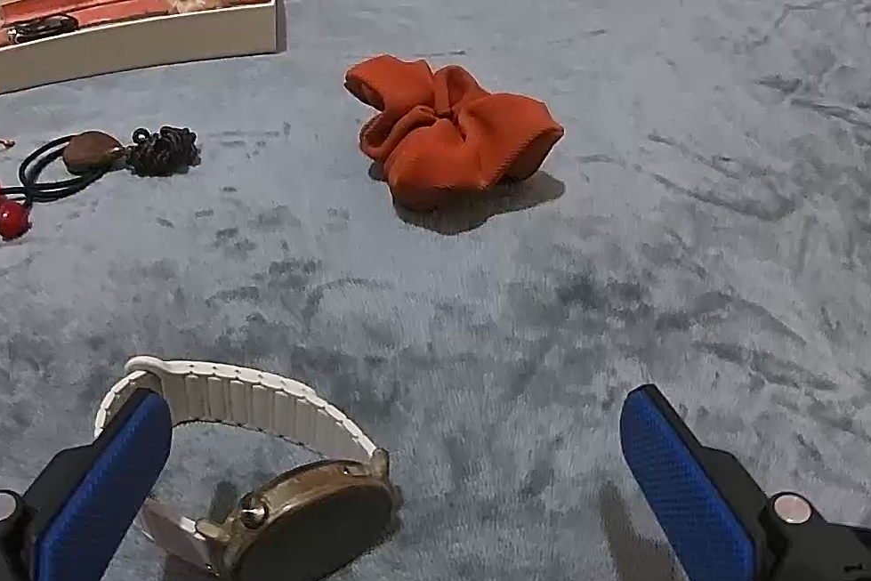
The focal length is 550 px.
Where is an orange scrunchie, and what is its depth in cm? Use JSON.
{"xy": [442, 136], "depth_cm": 20.8}
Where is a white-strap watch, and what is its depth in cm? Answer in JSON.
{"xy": [309, 521], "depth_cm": 10.6}
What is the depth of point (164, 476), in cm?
13.5
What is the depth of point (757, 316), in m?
0.189
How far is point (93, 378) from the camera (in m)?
0.154
